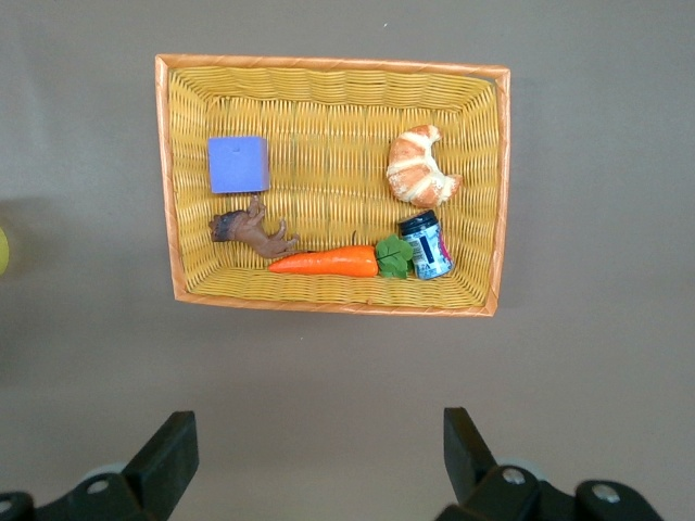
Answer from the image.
**Question:** In a straight line, how far is the croissant near (418, 183) from the fingertips, in metres? Digits only.
**Answer:** 0.380

**Question:** 0.9 metres forward along the gripper axis — would that still leave it short of the basket near (329, 116)? True or false?
**Answer:** false

**Question:** Operator check: the purple cube near (237, 157) left or right of TCP?
**Answer:** left

**Question:** gripper pushed 0.2 metres where it points... still short of the purple cube near (237, 157)? True or false?
**Answer:** true

**Question:** Tell me whether the purple cube near (237, 157) is above or below the gripper axis in the wrist view, and how far. Answer in metres.
**Answer:** 0.141 up

